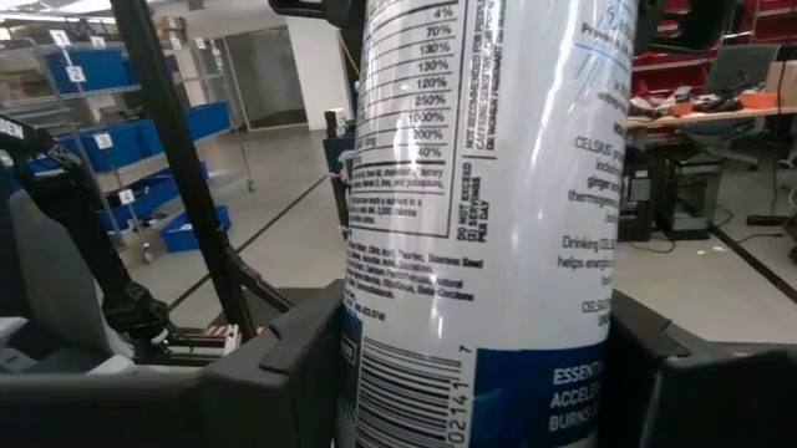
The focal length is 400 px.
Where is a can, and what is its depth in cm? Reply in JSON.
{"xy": [486, 181], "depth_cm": 6.5}
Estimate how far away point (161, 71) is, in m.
0.559
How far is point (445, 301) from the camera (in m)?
0.065
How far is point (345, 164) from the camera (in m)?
2.759
